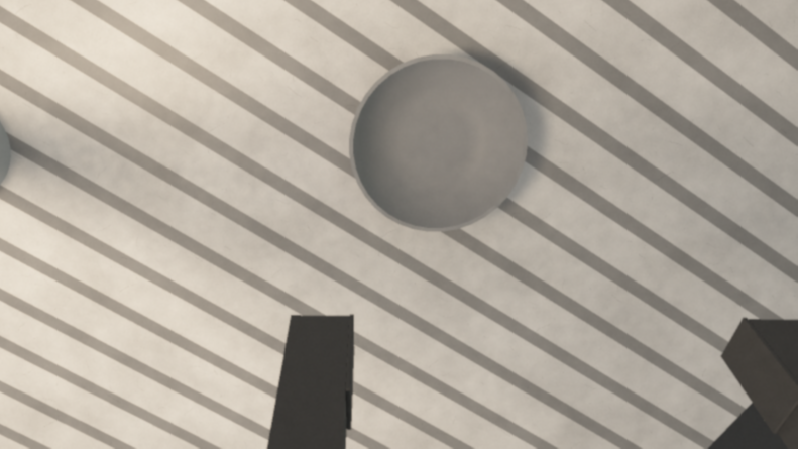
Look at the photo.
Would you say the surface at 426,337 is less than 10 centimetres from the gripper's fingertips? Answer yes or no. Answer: No
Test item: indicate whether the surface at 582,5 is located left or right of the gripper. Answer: Right
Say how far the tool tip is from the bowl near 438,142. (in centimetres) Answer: 30.2 centimetres
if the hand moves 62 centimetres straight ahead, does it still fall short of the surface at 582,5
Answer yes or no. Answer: No
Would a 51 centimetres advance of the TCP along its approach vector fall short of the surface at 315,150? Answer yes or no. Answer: No
